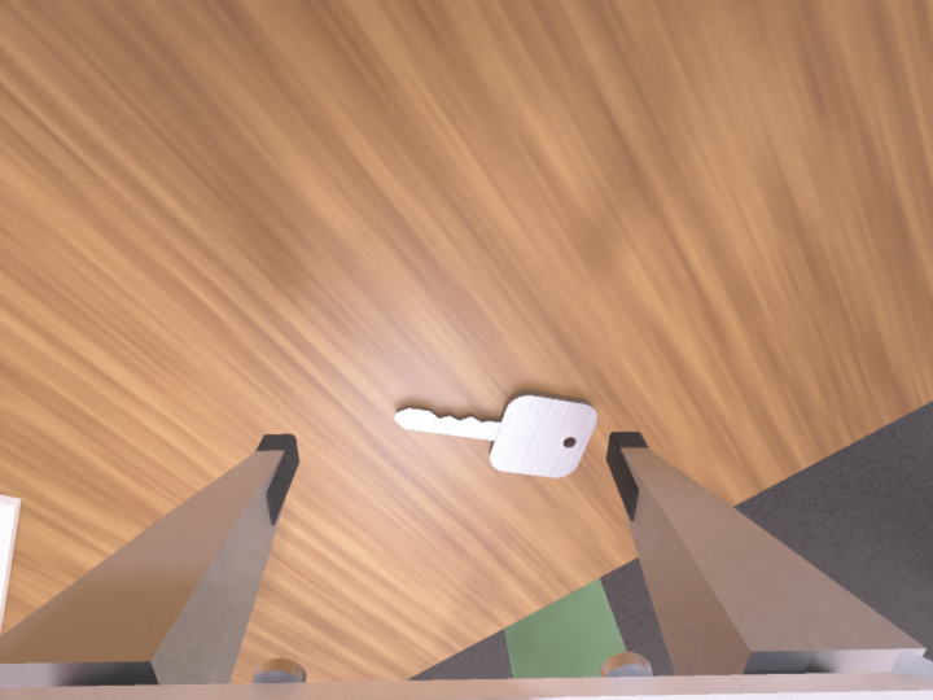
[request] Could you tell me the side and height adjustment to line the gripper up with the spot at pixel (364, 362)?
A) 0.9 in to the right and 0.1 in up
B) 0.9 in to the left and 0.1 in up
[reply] B)
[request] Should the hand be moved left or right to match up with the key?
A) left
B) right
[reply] B)
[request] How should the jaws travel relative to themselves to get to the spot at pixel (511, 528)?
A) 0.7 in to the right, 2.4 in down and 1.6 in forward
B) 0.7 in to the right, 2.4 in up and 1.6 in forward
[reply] A)
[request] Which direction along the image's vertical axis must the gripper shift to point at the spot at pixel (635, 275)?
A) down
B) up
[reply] B)
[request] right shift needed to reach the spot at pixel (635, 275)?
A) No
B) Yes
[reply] B)
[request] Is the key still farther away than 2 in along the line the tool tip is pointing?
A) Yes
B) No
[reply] B)
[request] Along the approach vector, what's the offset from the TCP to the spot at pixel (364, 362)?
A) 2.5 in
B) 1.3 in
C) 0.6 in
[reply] B)
